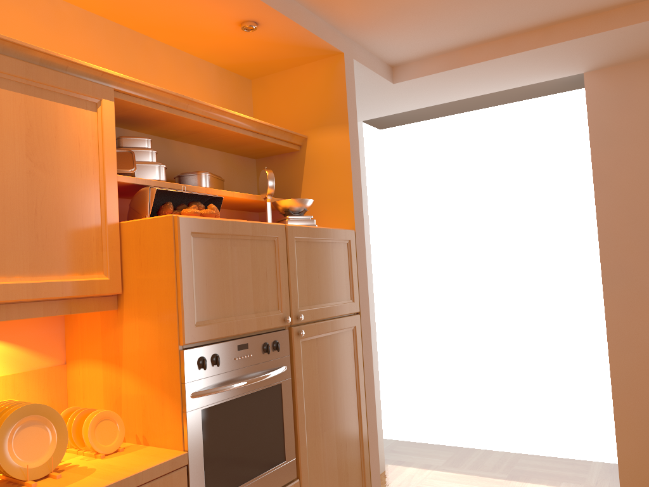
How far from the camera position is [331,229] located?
261cm

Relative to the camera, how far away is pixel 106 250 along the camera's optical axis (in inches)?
73.5

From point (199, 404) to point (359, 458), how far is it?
1.16m

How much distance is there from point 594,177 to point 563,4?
1.11 meters

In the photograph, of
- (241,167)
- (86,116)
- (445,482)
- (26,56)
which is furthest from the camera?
(445,482)

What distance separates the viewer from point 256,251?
2130 millimetres

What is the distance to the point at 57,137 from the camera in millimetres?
1757

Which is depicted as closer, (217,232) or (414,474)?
(217,232)

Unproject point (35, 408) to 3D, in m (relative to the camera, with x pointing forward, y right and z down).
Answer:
(1.61, -0.82, 0.47)

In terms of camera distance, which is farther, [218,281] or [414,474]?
[414,474]

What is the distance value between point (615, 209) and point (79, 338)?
2929 millimetres

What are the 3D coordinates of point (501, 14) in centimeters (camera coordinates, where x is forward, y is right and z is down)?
(275, 87, -112)

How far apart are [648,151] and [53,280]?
3130mm

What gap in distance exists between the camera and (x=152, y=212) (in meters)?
2.11

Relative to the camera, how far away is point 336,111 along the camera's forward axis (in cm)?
288

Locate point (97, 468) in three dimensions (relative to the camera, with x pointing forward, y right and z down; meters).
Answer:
(1.64, -0.66, 0.65)

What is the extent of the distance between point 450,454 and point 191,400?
3.25 meters

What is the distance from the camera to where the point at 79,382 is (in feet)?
6.64

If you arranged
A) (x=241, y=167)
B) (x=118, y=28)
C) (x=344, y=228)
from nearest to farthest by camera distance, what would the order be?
(x=118, y=28)
(x=344, y=228)
(x=241, y=167)

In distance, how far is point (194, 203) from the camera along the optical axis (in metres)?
2.12

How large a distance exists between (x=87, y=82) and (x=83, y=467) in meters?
1.21

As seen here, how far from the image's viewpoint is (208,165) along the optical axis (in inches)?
111
